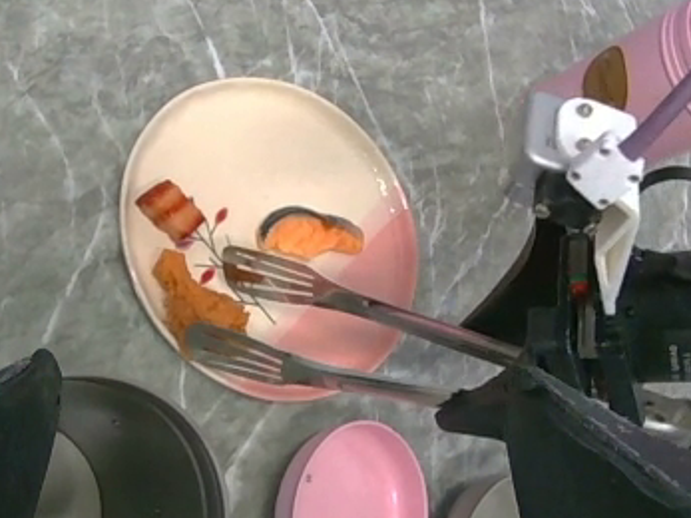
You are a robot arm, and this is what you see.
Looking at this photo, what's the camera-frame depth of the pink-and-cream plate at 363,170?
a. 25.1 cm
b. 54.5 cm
b. 54.5 cm
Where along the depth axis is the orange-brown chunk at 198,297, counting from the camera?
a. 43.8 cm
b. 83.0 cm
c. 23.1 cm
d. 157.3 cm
a. 43.8 cm
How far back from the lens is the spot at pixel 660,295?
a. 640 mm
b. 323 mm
b. 323 mm
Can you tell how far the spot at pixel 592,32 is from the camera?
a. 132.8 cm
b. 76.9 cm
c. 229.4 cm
b. 76.9 cm
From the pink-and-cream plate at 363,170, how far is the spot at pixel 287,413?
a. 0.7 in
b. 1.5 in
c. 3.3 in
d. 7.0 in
d. 7.0 in
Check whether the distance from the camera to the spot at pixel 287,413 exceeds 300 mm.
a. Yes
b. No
a. Yes
